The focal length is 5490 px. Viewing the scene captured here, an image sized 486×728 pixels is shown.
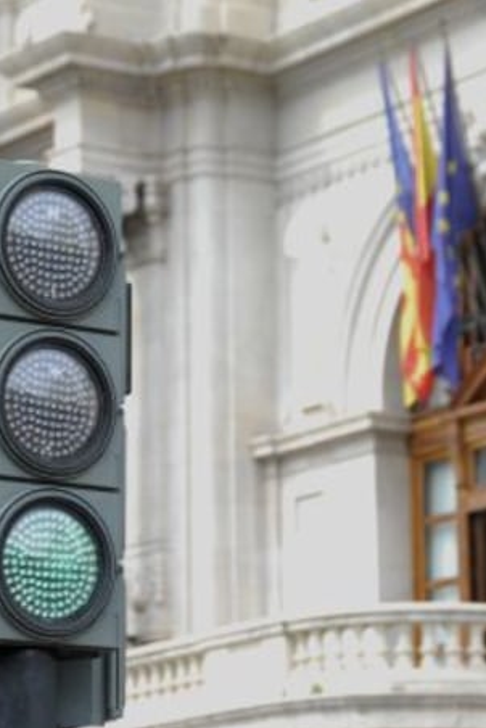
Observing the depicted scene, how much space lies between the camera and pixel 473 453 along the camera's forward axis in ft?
189

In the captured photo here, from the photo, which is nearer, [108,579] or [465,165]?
[108,579]

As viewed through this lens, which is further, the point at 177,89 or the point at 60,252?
the point at 177,89

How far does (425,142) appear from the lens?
191 ft

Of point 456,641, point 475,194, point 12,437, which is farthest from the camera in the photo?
point 475,194

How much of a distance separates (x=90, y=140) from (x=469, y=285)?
7.03 metres

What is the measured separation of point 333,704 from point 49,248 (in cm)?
3638

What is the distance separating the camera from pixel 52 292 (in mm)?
10784

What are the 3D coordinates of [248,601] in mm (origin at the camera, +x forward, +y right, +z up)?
(61197, 63, -2649)

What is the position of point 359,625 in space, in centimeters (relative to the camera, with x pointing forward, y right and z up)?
(4783, 102, -228)

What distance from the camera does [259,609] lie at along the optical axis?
61248mm

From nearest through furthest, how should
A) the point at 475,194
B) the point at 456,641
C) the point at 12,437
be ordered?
the point at 12,437 < the point at 456,641 < the point at 475,194

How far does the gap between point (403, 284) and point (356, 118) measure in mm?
2997

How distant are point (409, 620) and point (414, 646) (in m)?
0.24

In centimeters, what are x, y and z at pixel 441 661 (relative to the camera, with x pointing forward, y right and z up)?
(4731, 171, -256)

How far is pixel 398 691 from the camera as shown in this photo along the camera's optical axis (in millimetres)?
46871

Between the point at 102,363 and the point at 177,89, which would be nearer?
the point at 102,363

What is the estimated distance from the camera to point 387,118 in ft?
197

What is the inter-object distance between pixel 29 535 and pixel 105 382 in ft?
1.37

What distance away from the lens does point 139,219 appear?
63.6 meters

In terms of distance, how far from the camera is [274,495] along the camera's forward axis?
61.6 metres

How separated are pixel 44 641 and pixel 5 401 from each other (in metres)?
0.48

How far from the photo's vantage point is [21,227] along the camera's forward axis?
428 inches
